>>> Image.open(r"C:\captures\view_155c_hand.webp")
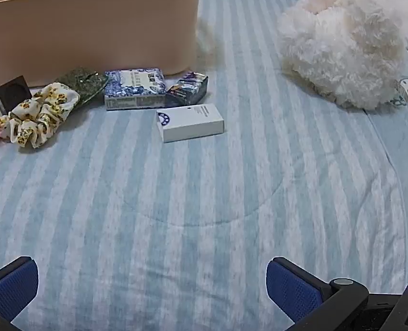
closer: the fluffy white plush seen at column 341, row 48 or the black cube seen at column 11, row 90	The black cube.
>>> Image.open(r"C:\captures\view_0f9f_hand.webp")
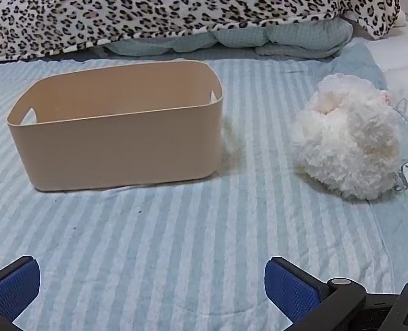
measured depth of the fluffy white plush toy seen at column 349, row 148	436 millimetres.
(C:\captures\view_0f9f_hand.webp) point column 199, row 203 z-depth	456 millimetres.
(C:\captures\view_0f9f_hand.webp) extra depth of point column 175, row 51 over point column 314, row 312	885 millimetres.
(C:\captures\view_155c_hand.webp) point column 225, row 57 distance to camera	445 millimetres.
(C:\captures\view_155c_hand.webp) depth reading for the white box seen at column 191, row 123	326 millimetres.
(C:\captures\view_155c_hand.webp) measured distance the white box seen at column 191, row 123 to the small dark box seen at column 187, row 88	48 millimetres.
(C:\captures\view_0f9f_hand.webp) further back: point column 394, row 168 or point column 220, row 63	Point column 220, row 63.
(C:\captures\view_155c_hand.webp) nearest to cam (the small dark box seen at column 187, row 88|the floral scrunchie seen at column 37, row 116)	The floral scrunchie.
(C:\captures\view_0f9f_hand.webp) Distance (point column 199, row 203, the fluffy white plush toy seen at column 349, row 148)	208 millimetres.
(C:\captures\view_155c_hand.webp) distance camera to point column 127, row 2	322 millimetres.
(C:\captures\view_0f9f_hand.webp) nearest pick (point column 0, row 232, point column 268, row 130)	Point column 0, row 232.
